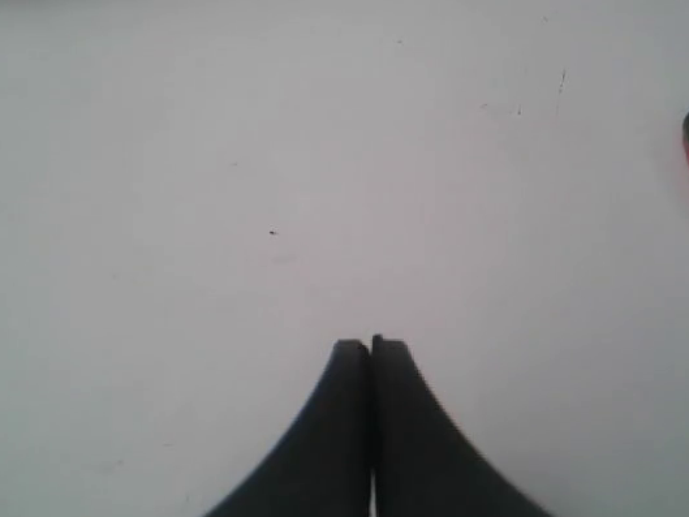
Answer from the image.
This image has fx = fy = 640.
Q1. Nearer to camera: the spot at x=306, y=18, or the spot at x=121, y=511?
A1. The spot at x=121, y=511.

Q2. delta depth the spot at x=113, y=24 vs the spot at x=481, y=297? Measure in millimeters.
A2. 152 millimetres.

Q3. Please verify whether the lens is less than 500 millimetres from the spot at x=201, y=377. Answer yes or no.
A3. Yes.

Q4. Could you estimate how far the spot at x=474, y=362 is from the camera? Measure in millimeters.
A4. 234 millimetres.

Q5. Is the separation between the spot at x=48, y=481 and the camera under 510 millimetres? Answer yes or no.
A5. Yes.

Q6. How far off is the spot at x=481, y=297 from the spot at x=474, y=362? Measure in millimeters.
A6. 29 millimetres.

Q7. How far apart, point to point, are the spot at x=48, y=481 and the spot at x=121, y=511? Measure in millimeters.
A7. 29 millimetres.

